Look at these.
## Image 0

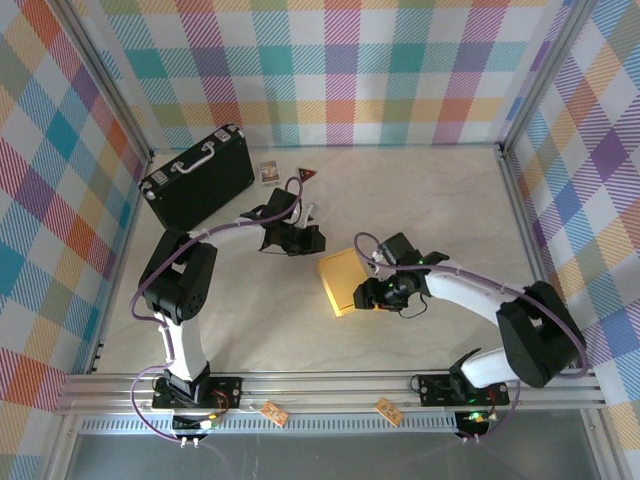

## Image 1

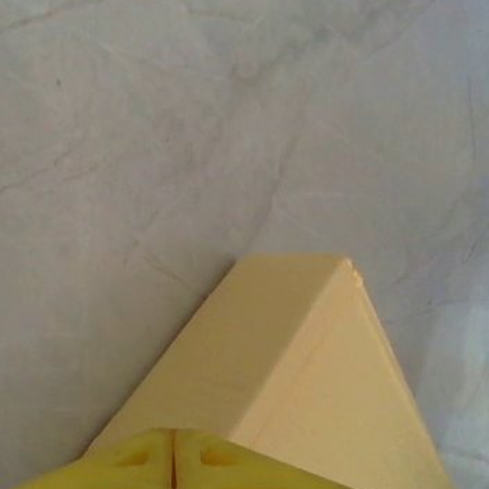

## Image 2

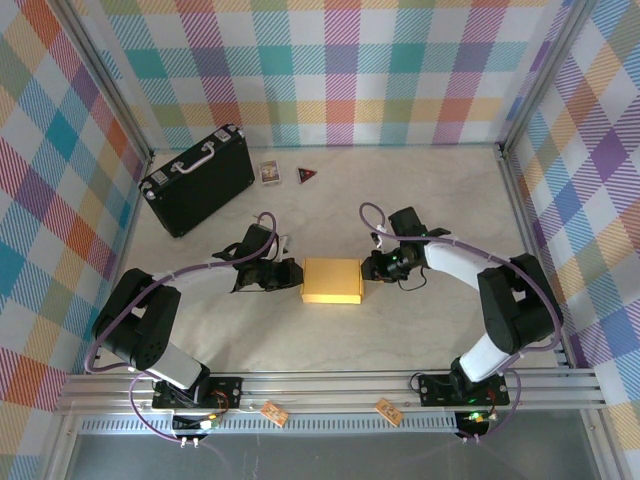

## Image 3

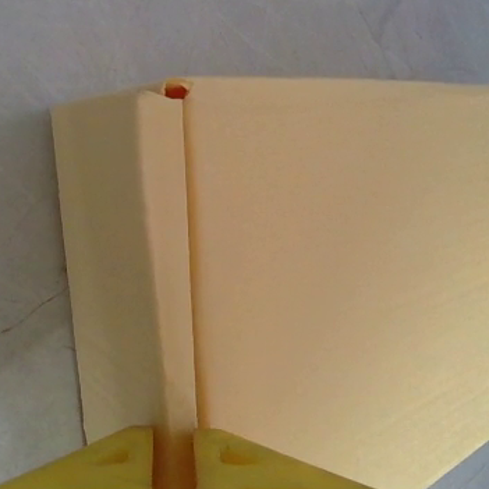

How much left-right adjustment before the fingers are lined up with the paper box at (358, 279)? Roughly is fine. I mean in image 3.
Right by 39 mm

